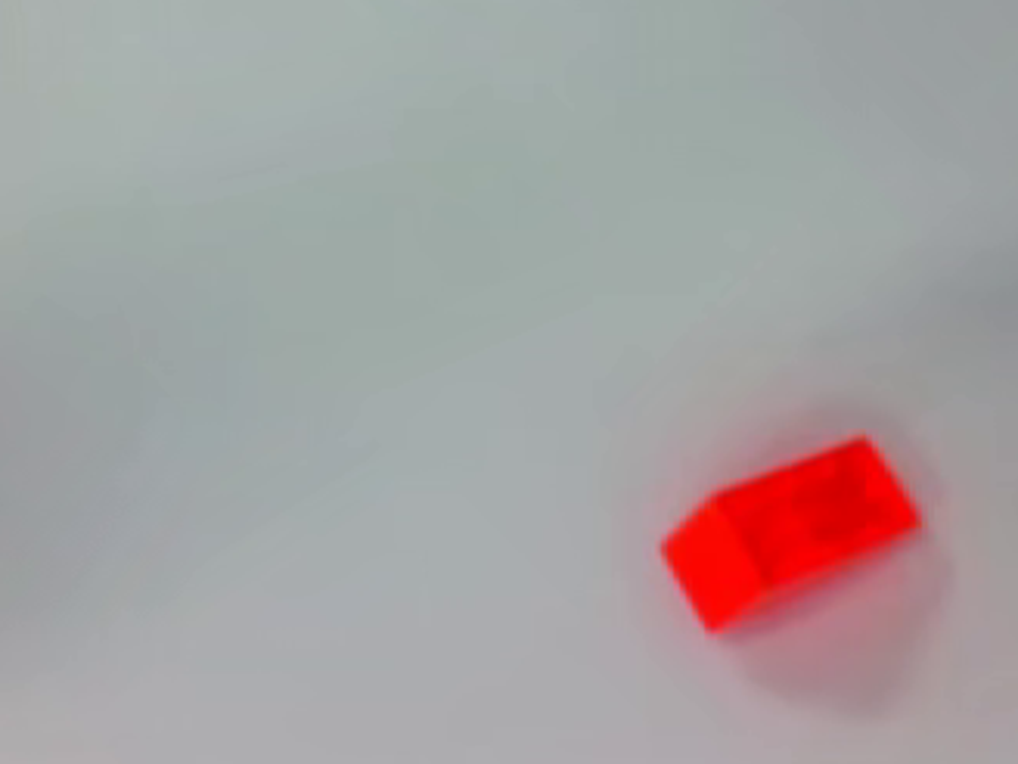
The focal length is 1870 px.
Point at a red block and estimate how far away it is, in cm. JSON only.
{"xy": [789, 529], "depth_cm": 27.1}
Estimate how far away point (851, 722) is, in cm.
27.6
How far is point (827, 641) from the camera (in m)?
0.281
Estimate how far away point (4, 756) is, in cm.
29.8
